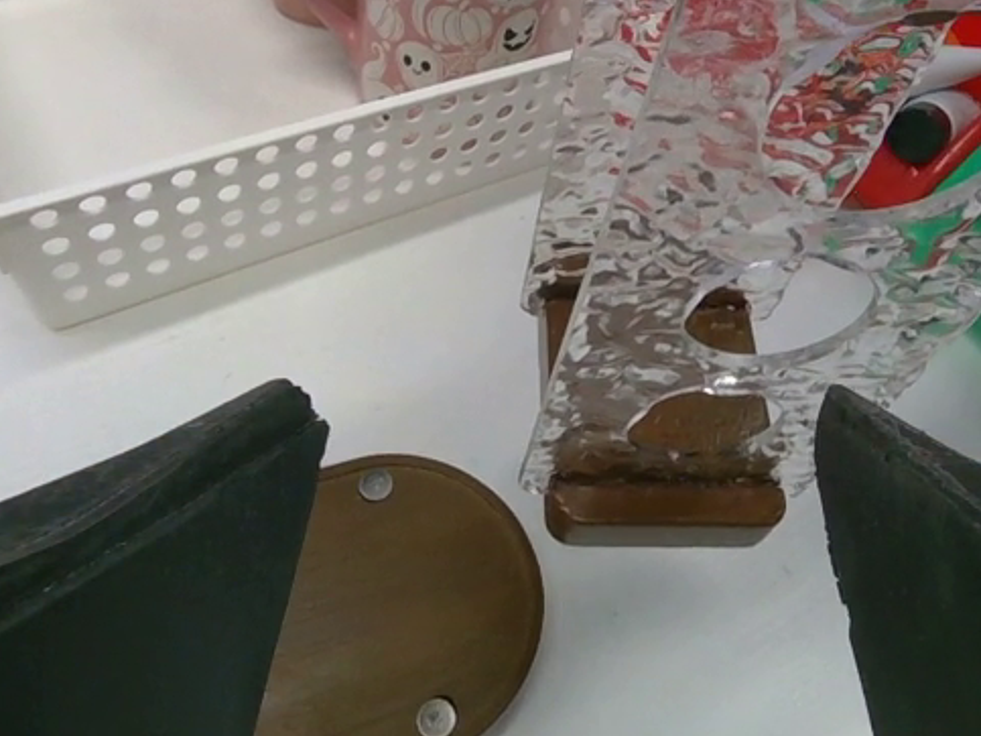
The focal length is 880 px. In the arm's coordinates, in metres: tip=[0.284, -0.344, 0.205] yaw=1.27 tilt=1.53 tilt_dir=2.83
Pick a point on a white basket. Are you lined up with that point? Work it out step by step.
White basket: pixel (92, 74)
Where the gripper would land if lowered vertically: (456, 652)
Error right in the picture ≈ -0.192 m
Error up in the picture ≈ 0.245 m
Picture right, in the arm's axes = (cos(yaw), sin(yaw)) = (cos(1.27), sin(1.27)) = (0.296, 0.955)
Picture up, in the arm's axes = (-sin(yaw), cos(yaw)) = (-0.955, 0.296)
Move = error right × picture right + error up × picture up = -0.192 × (0.296, 0.955) + 0.245 × (-0.955, 0.296) = (-0.291, -0.111) m
Target = tip + move = (0.284, -0.344) + (-0.291, -0.111) = (-0.007, -0.455) m
Distance to move = √((-0.291)² + (-0.111)²) = 0.311 m
Lined up (within 0.02 m)? 0.311 ≥ 0.02, so no
